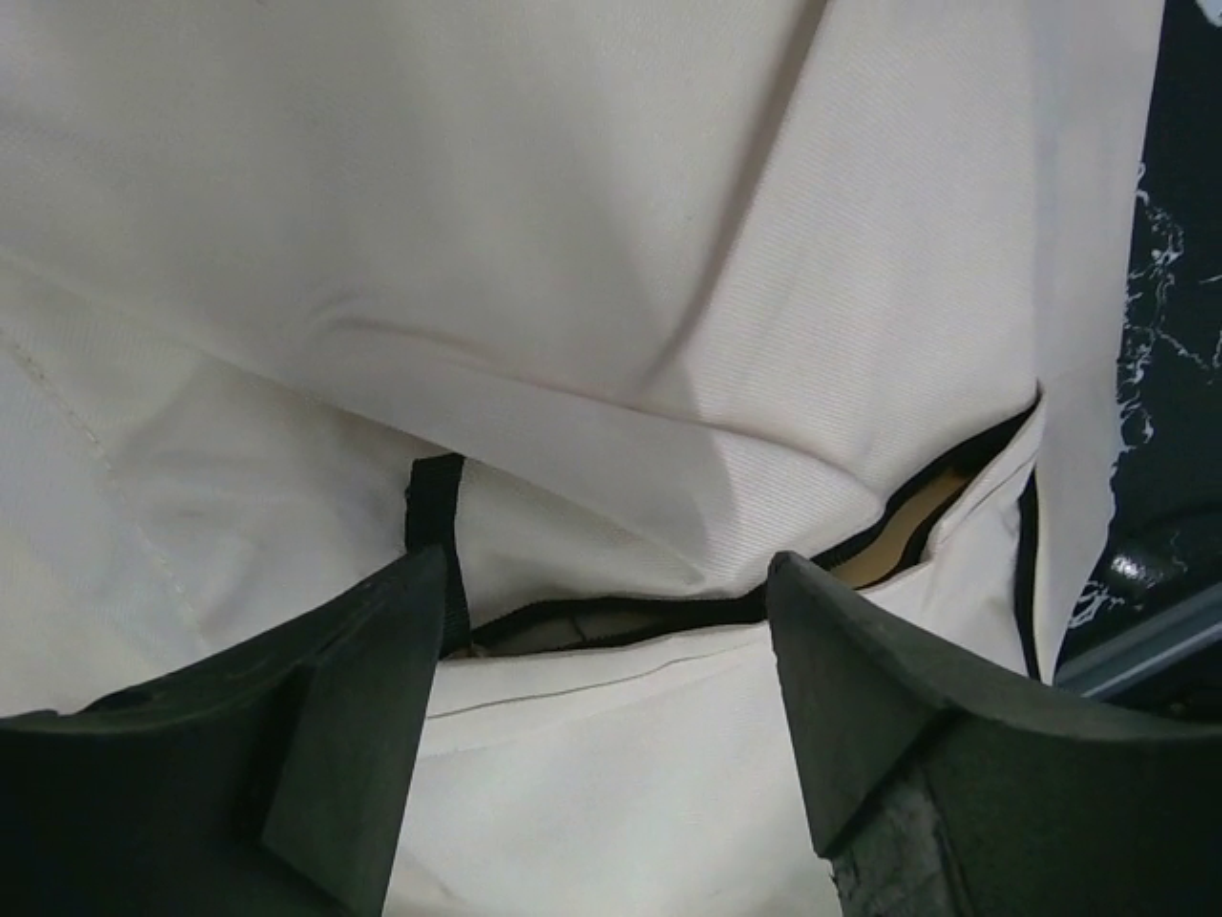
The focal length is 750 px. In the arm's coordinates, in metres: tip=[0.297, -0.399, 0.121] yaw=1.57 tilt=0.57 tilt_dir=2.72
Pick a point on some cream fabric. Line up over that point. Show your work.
Cream fabric: at (701, 266)
Going straight down, the gripper lands at: (590, 536)
Offset right in the picture: about 0.024 m
Offset up in the picture: about 0.056 m
Picture right, in the arm's axes = (cos(yaw), sin(yaw)) = (cos(1.57), sin(1.57)) = (0.001, 1.000)
Picture up, in the arm's axes = (-sin(yaw), cos(yaw)) = (-1.000, 0.001)
Move = offset right * picture right + offset up * picture up = 0.024 * (0.001, 1.000) + 0.056 * (-1.000, 0.001) = (-0.056, 0.024) m
New position = tip + move = (0.297, -0.399) + (-0.056, 0.024) = (0.241, -0.375) m
Length of the move = sqrt((-0.056)^2 + 0.024^2) = 0.061 m
Already lined up (within 0.02 m)? 0.061 >= 0.02, so no
